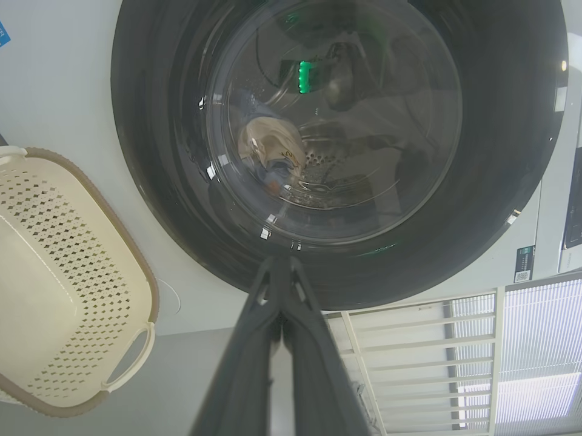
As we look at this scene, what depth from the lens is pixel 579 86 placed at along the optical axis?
30.9 cm

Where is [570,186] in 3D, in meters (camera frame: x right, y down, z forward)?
(0.354, -0.040, 0.362)

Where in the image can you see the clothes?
(271, 154)

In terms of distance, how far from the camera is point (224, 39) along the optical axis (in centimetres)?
33.3

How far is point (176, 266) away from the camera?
49.4cm

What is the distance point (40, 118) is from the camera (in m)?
0.394

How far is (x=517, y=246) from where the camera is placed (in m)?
0.406

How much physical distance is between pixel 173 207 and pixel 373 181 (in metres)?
0.262

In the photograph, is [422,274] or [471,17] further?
[422,274]

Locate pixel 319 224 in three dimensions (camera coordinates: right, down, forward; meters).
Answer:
(0.043, 0.010, 0.429)

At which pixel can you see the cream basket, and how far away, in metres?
(83, 200), 0.415 metres

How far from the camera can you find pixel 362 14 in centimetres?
31.5

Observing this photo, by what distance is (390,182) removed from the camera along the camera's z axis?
38.0cm

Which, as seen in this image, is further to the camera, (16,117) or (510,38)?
(16,117)

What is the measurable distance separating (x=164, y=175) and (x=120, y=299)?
0.249 metres

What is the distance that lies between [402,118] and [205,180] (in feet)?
0.829

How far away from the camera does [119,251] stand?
454 millimetres

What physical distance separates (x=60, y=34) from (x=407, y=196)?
461mm
